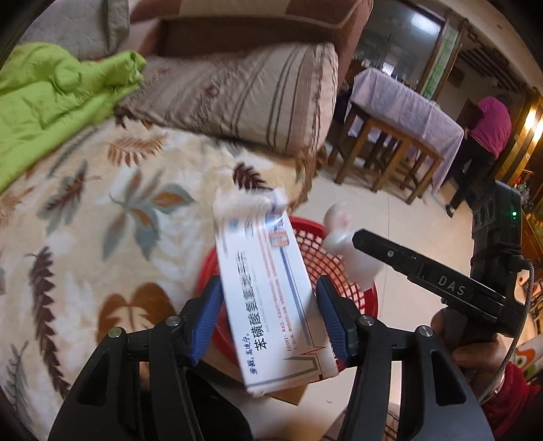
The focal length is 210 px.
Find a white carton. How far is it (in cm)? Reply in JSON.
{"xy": [283, 349], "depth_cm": 9.1}
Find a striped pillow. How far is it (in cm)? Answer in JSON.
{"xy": [272, 95], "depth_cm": 36.9}
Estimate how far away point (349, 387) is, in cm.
49.7
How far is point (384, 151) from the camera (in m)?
1.337
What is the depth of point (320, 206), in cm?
105.1
